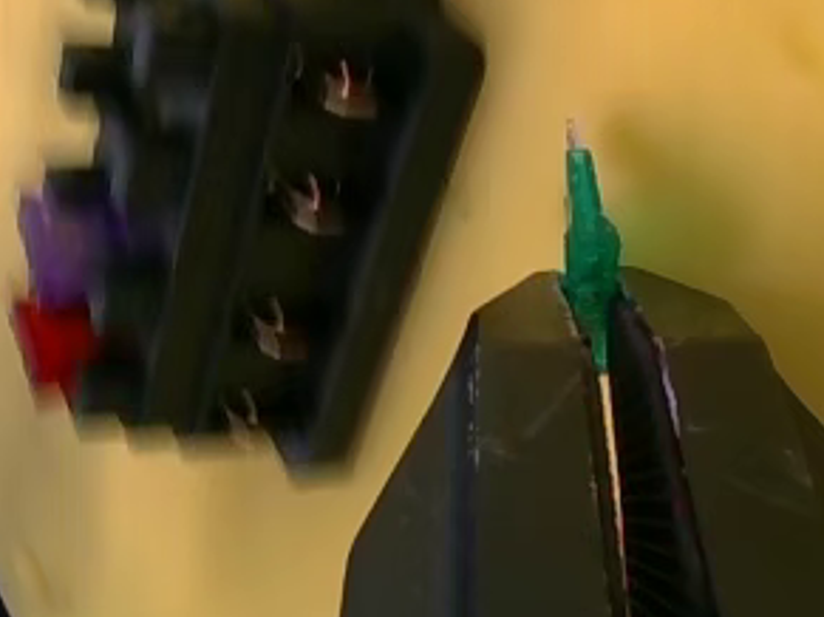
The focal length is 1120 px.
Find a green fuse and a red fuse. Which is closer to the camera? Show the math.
Green fuse: pixel (593, 244), depth ≈ 9.6 cm
Red fuse: pixel (58, 343), depth ≈ 13.7 cm
Depths: 9.6 < 13.7
Answer: green fuse
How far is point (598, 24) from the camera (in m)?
0.105
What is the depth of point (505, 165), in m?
0.119
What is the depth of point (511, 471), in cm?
6.8
